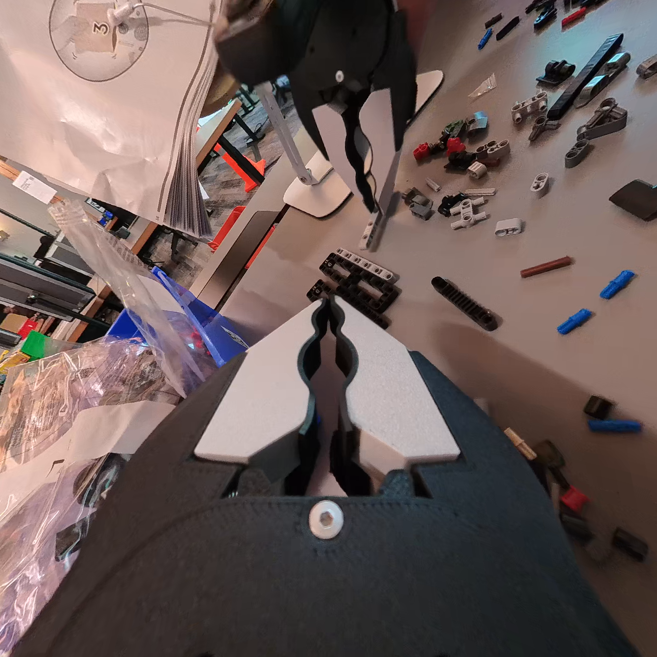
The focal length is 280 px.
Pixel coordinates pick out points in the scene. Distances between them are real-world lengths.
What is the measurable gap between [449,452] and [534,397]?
0.112 m

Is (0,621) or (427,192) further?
(427,192)

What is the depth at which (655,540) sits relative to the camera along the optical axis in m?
0.103

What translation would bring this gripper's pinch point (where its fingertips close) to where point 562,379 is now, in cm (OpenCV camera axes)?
(11.8, 4.1, -1.2)

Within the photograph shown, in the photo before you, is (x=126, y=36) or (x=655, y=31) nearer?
(x=655, y=31)

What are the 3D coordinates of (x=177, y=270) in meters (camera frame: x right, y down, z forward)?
(-1.927, -0.734, 3.509)

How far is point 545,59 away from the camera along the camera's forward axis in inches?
9.55

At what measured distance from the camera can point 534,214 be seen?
187 millimetres

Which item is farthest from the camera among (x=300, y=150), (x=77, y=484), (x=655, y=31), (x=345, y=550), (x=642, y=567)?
(x=300, y=150)

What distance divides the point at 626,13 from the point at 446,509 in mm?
383

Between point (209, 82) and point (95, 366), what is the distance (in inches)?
10.28

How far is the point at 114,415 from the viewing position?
197mm

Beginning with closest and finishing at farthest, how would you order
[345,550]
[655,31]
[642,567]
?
[345,550] < [642,567] < [655,31]

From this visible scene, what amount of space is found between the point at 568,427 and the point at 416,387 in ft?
0.343

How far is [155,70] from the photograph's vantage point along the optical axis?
22.7 centimetres

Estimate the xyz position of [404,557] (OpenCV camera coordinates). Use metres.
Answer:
(0.012, 0.037, 0.045)

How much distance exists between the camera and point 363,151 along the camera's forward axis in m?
0.257

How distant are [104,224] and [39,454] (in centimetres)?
410.8

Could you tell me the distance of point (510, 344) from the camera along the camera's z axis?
6.34 inches

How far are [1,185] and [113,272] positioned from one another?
6.548m

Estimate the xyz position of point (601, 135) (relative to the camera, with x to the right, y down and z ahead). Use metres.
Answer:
(0.180, -0.127, 0.182)

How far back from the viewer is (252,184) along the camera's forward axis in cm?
305.3

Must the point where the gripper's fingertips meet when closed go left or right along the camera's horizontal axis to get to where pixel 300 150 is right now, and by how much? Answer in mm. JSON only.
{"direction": "left", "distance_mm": 52}

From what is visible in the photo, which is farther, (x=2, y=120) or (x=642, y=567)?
(x=2, y=120)

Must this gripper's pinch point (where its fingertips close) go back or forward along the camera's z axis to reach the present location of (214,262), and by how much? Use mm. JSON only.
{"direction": "forward", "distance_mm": 369}

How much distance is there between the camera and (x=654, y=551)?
0.333 feet

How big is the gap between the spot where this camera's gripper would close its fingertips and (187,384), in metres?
0.099
